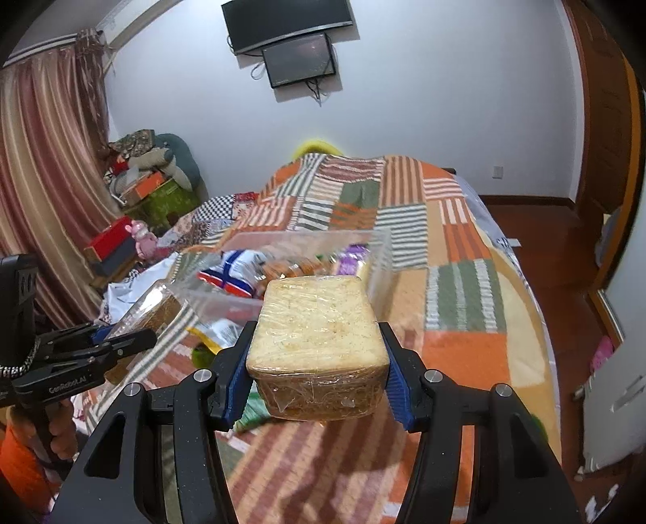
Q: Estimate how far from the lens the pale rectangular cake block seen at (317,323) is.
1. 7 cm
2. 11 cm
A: 2
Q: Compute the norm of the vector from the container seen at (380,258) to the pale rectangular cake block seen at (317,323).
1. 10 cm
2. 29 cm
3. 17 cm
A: 3
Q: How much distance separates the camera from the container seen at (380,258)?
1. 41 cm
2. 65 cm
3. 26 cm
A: 3
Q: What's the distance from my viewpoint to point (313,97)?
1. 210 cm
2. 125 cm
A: 2
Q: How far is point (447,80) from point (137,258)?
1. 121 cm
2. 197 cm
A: 2
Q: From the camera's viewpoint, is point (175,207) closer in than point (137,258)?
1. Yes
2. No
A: 2
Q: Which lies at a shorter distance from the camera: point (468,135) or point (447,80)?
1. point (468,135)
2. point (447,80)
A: 2
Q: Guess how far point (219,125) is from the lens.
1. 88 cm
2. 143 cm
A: 2
